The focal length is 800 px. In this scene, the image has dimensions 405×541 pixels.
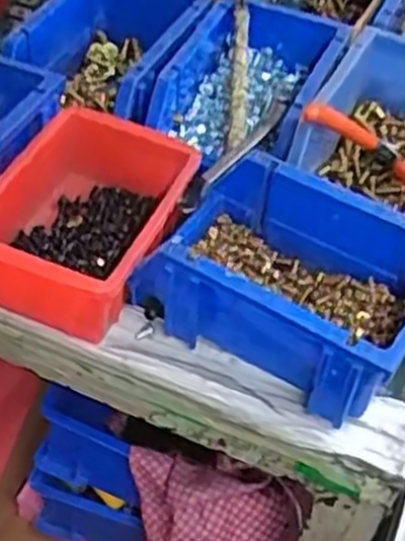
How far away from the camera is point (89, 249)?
50.6cm

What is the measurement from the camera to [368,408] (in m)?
0.45

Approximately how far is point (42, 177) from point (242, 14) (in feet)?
0.64

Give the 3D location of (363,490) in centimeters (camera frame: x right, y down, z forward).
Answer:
(8.8, 12.0, 42.7)

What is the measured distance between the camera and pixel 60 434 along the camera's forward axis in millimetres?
615

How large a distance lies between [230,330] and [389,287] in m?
0.10

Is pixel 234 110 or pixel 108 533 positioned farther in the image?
pixel 108 533

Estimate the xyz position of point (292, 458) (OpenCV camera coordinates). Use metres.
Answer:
(0.051, 0.106, 0.444)

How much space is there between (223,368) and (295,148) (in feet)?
0.50

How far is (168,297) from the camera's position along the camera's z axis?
0.48 metres

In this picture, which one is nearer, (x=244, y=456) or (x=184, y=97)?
(x=244, y=456)

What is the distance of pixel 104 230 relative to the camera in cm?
52.4

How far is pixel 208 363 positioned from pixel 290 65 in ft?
0.95

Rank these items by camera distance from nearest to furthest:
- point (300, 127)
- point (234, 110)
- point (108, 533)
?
point (300, 127) < point (234, 110) < point (108, 533)

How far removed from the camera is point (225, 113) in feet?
1.94

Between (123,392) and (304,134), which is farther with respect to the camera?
(304,134)

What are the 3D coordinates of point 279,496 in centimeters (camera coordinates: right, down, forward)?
(6.0, 17.4, 60.1)

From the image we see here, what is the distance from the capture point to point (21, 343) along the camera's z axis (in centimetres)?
47.6

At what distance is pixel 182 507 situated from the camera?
56.9 centimetres

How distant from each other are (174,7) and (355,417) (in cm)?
35.7

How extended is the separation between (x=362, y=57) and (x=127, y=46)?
18.6 centimetres

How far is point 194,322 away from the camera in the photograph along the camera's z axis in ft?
1.56

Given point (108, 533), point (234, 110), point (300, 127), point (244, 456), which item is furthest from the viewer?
point (108, 533)
